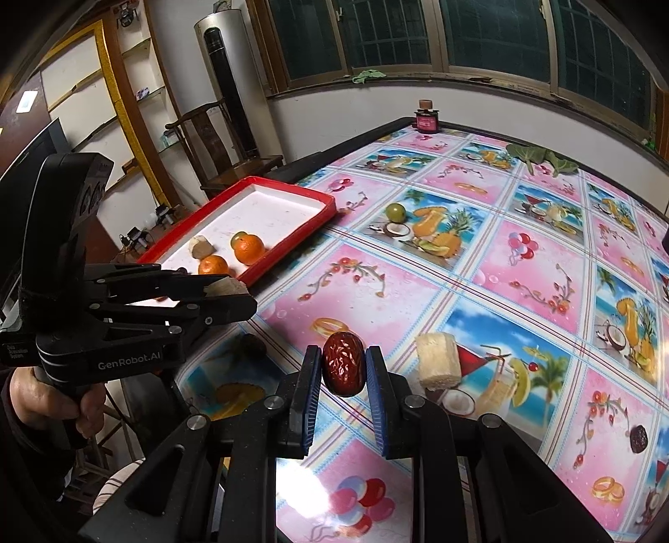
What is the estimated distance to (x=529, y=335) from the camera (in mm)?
177

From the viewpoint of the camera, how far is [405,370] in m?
0.186

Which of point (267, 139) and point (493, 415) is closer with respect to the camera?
point (493, 415)

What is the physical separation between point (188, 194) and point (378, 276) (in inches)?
84.24

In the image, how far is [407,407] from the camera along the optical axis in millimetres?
77

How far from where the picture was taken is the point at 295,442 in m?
0.067

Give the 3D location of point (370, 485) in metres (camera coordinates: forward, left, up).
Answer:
(0.132, -0.019, -0.131)

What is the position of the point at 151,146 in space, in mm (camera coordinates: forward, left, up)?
(1278, 1382, 1024)

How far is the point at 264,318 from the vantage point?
243 mm

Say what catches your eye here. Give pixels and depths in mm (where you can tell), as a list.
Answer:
- pale chunk (437, 361): 159 mm
- dark date (638, 438)
- wrinkled red date (343, 363): 115 mm

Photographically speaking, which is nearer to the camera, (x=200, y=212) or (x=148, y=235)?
(x=200, y=212)

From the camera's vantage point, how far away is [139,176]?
1365 millimetres

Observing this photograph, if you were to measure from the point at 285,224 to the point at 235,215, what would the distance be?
0.108 meters

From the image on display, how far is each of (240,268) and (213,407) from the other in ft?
0.539

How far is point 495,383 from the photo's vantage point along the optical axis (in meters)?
0.162

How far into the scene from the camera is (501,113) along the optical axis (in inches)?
33.85

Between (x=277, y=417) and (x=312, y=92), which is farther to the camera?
(x=312, y=92)

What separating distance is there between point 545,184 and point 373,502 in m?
0.515
